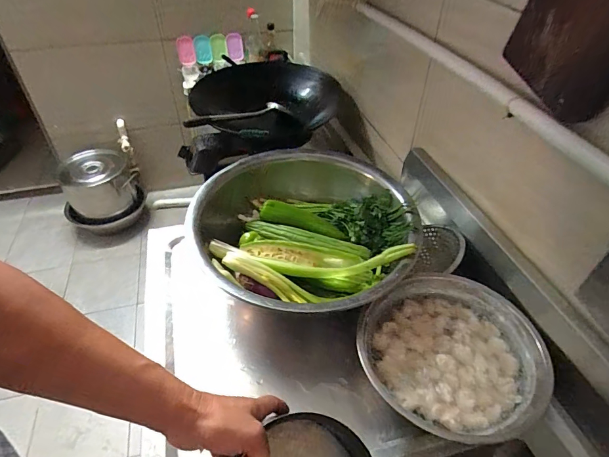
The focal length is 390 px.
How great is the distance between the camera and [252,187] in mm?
918

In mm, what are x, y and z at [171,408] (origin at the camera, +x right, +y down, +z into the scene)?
(-125, 169, 368)

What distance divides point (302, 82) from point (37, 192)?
5.201 ft

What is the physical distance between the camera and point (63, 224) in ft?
6.647

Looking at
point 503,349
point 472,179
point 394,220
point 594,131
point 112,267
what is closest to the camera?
point 594,131

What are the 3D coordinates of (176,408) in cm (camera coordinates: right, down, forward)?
(-12.1, 17.0, 36.8)

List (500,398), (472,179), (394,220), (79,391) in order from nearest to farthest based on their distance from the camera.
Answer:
1. (79,391)
2. (500,398)
3. (394,220)
4. (472,179)

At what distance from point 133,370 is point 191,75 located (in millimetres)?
1692

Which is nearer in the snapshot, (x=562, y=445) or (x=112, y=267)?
(x=562, y=445)

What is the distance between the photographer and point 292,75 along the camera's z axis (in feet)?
4.581

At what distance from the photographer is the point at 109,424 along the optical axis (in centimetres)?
123.9

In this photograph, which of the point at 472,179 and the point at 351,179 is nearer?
the point at 351,179

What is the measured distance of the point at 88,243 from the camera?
2022mm

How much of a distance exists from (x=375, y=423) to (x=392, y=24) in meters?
0.932

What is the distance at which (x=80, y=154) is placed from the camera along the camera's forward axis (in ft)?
6.534

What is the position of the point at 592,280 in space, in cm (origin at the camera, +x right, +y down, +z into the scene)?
(40.4, 7.2, 54.6)

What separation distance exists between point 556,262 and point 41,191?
2.291 m

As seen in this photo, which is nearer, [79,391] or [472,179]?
[79,391]

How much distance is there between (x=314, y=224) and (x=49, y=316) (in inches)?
21.99

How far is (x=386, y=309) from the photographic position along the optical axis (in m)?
0.660

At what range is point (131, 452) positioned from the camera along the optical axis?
4.080 ft

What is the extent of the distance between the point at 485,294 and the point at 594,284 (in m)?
0.158

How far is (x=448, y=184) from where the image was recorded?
2.887 ft
